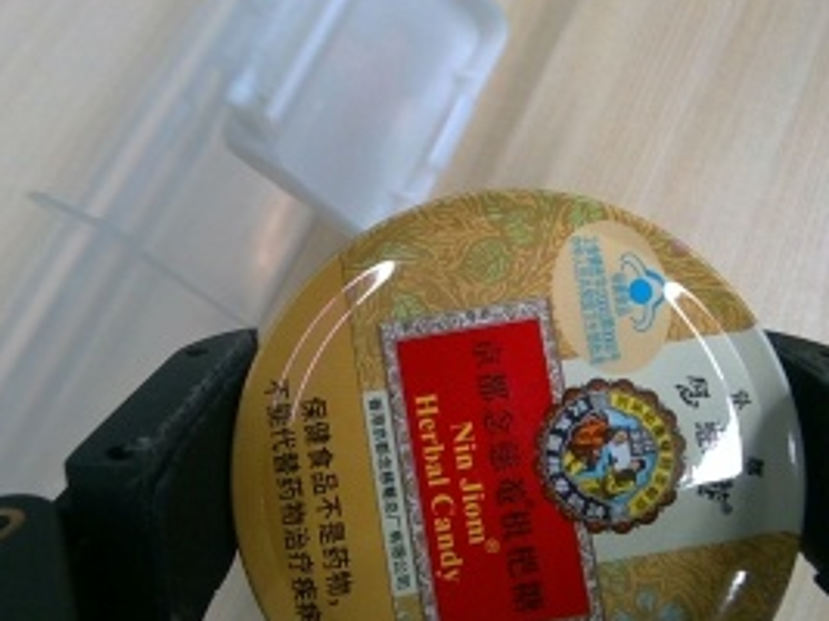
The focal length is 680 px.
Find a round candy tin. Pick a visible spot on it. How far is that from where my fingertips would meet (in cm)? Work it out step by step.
Where the fingertips would meet: at (501, 374), depth ≈ 11.4 cm
Round candy tin: at (520, 492), depth ≈ 7.6 cm
Ahead = object depth - fingertip depth = 7.6 - 11.4 = -3.8 cm
Right of the fingertips ≈ -0.1 cm
Down from the fingertips ≈ 1.1 cm
Straight-line distance = sqrt(ahead^2 + right^2 + down^2) = sqrt((-3.8)^2 + (-0.1)^2 + 1.1^2) = 4.0 cm
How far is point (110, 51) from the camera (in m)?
0.230
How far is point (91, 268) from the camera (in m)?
0.215
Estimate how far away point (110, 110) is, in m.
0.226
